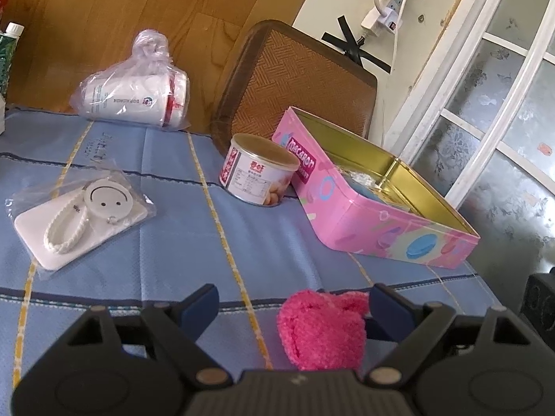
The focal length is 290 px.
For my lab report, what is the width of the round food can?
=> The width across the round food can works out to 7.5 cm.
For this image, determine the depth of the round food can.
=> The camera is separated from the round food can by 29.7 cm.
